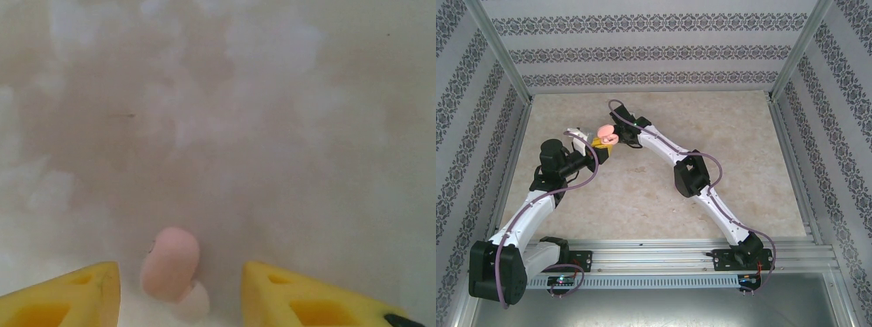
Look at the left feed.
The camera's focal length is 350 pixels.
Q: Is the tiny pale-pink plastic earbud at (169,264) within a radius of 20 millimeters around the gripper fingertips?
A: Yes
